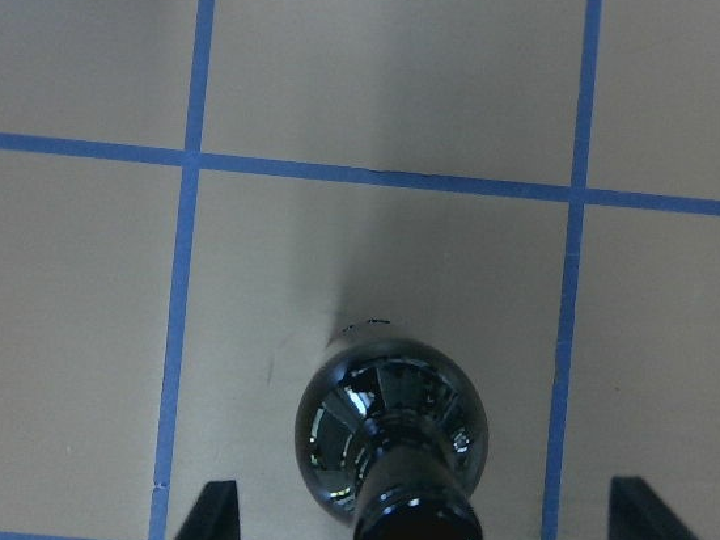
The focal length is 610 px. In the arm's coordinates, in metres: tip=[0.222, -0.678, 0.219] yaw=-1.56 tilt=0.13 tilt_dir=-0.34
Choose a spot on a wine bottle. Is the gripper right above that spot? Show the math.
Wine bottle: at (389, 412)
Going straight down, the gripper lands at: (419, 493)
Offset right in the picture: about -0.005 m
Offset up in the picture: about 0.013 m
Picture right, in the arm's axes = (cos(yaw), sin(yaw)) = (cos(-1.56), sin(-1.56)) = (0.011, -1.000)
Picture up, in the arm's axes = (-sin(yaw), cos(yaw)) = (1.000, 0.011)
Move = offset right * picture right + offset up * picture up = -0.005 * (0.011, -1.000) + 0.013 * (1.000, 0.011) = (0.013, 0.005) m
Target = tip + move = (0.222, -0.678) + (0.013, 0.005) = (0.235, -0.673) m
Distance to move = sqrt(0.013^2 + 0.005^2) = 0.014 m
Lined up (within 0.02 m)? 0.014 < 0.02, so yes
